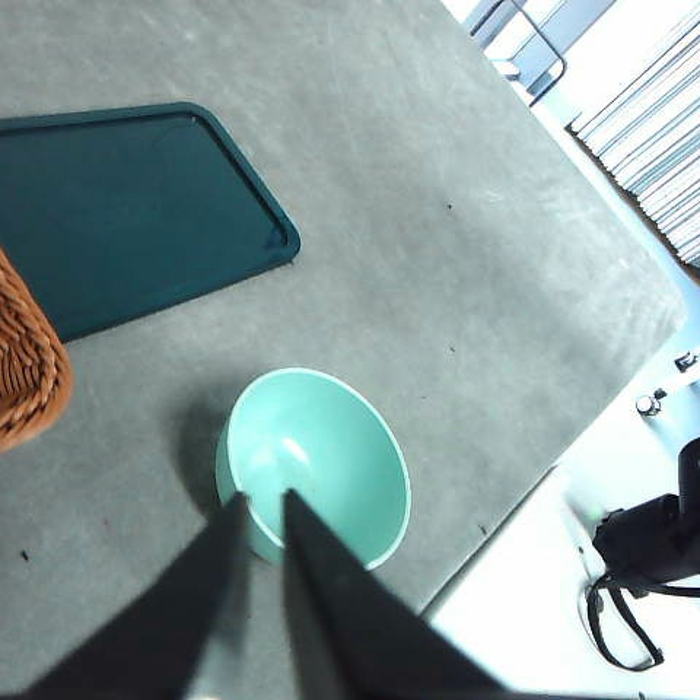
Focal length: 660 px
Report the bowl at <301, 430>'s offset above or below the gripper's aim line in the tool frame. 0.12 meters down
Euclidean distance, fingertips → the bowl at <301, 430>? Roughly 0.30 meters
